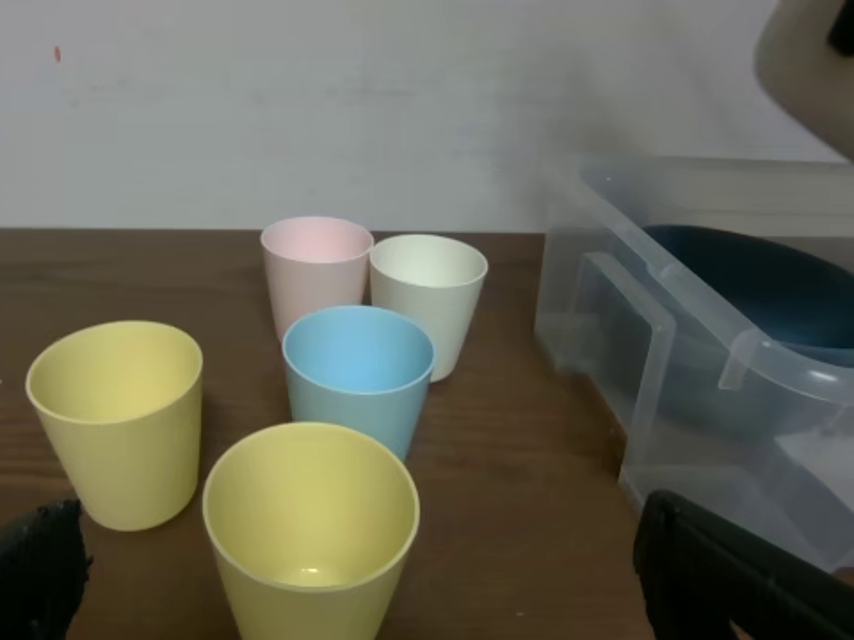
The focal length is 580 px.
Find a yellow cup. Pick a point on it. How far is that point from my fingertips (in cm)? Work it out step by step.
Where the fingertips would meet: pixel (344, 525), depth ~ 9.5 cm
Yellow cup: pixel (114, 388), depth ~ 29.4 cm
Forward = object depth - fingertip depth = 29.4 - 9.5 = 19.9 cm
Right of the fingertips ~ -11.9 cm
Down from the fingertips ~ 0.0 cm
Total distance = sqrt(forward**2 + right**2 + down**2) = sqrt(19.9**2 + (-11.9)**2 + 0.0**2) = 23.2 cm
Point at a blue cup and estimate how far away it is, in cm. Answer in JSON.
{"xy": [358, 352], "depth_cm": 32.2}
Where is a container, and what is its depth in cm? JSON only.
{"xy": [769, 432], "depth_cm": 24.1}
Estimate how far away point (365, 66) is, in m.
0.519
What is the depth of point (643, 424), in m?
0.313
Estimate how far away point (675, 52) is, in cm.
52.6
